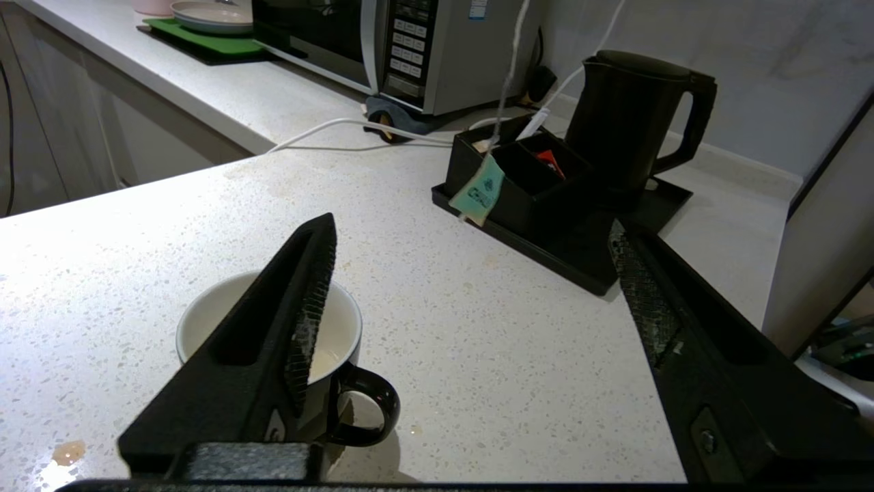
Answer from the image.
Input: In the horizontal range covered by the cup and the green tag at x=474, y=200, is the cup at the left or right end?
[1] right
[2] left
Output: [2]
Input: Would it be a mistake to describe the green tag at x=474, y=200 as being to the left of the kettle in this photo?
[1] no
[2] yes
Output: [1]
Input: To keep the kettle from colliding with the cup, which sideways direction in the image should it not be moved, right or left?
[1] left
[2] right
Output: [1]
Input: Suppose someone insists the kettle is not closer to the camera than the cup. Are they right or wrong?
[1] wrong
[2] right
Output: [2]
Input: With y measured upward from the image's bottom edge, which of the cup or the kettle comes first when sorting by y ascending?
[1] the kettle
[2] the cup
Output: [2]
